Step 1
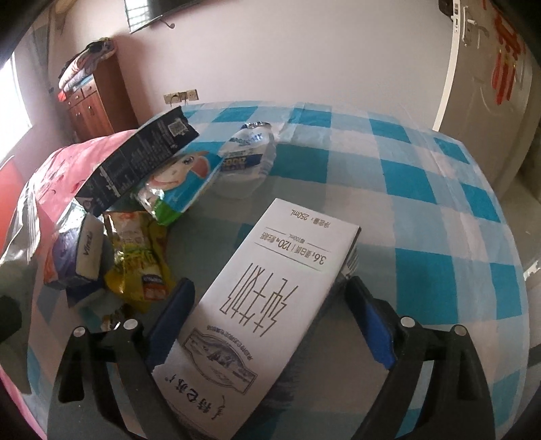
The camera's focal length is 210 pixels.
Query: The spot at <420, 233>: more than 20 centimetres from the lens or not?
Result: no
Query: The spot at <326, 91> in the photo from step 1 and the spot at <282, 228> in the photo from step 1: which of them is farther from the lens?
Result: the spot at <326, 91> in the photo from step 1
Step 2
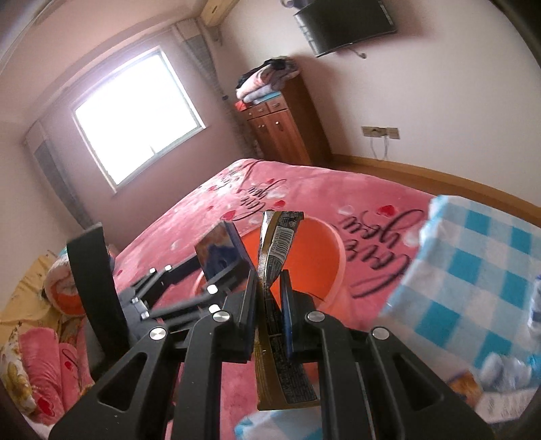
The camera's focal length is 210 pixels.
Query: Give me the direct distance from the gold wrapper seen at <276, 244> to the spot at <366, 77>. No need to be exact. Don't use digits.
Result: one hundred sixty-one centimetres
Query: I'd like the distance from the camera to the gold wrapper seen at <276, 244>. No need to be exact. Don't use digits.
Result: thirteen centimetres
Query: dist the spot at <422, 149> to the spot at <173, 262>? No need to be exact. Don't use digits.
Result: one hundred seventy-one centimetres
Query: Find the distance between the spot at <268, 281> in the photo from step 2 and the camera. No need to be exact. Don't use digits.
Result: eleven centimetres
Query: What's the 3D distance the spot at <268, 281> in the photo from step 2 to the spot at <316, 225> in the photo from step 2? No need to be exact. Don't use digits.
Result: eighteen centimetres
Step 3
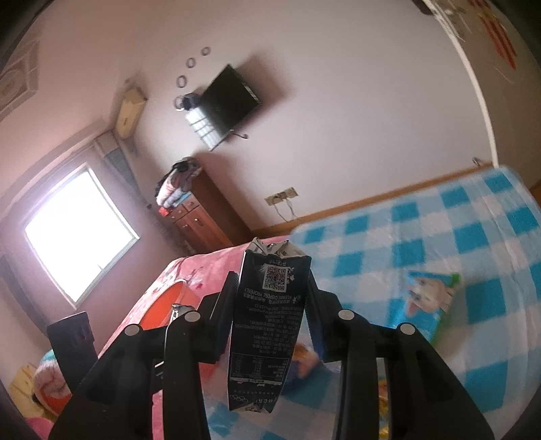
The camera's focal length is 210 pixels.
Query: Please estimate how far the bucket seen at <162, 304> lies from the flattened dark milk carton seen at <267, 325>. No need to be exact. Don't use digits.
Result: forty-seven centimetres
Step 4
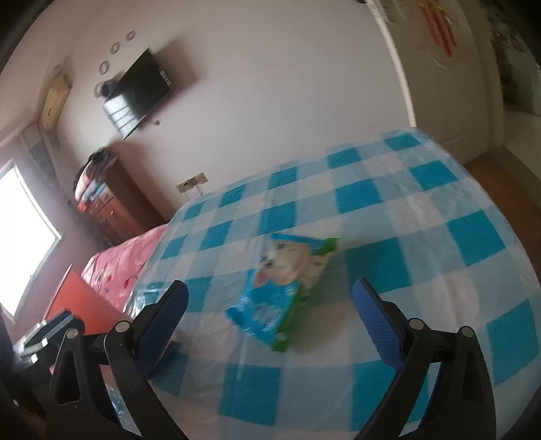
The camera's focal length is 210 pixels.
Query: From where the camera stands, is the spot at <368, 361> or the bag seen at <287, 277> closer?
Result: the spot at <368, 361>
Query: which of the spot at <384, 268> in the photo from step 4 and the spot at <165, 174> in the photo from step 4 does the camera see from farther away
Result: the spot at <165, 174> in the photo from step 4
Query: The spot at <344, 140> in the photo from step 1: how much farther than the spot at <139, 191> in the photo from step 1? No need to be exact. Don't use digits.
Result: eight centimetres
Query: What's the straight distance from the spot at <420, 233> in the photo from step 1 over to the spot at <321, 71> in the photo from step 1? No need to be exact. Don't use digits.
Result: one hundred twenty-three centimetres
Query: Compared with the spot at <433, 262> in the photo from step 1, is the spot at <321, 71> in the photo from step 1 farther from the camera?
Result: yes
